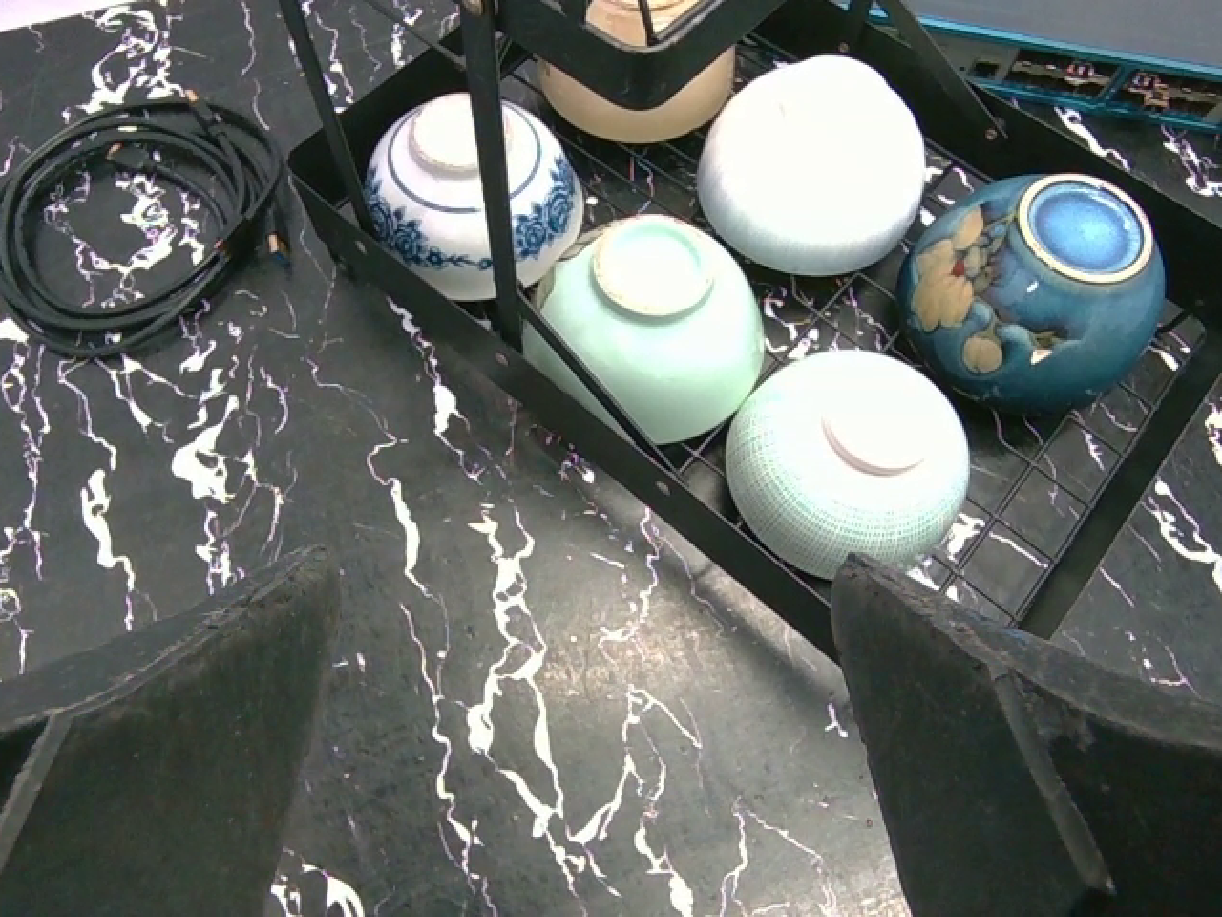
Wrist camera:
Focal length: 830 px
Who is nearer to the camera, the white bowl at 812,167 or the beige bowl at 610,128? the white bowl
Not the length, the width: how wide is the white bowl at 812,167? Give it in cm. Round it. 11cm
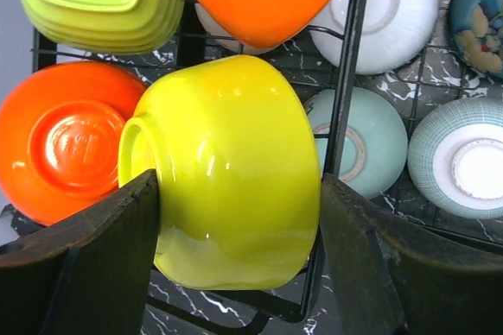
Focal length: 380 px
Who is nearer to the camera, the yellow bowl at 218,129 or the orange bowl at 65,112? the yellow bowl
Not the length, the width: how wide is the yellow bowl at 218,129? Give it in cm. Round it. 6cm
